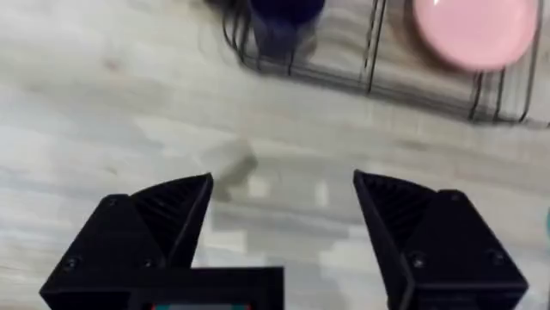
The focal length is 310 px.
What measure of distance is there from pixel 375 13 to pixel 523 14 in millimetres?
200

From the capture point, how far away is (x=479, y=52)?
42.9cm

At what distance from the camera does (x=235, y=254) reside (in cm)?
39.2

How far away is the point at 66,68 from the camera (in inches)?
14.96

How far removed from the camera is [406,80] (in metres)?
0.44

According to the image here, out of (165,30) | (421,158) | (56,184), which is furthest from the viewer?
(421,158)

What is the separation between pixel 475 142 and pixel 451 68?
0.366 ft

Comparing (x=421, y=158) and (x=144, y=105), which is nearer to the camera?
(x=144, y=105)

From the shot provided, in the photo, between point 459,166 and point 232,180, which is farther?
point 459,166

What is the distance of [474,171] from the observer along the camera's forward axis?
0.45 meters

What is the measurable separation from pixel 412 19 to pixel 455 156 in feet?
0.67

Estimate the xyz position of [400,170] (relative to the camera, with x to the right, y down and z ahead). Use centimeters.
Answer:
(16.7, 2.8, 42.9)

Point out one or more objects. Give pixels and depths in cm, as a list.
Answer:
- cup (284, 20): 30.1 cm
- rack (377, 82): 43.5 cm

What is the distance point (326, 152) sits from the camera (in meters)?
0.42

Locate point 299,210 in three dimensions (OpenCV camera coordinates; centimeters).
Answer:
(2.7, 7.7, 40.6)

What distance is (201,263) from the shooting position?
38.6cm

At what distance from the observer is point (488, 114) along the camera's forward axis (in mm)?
453

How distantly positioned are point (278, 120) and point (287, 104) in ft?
0.08
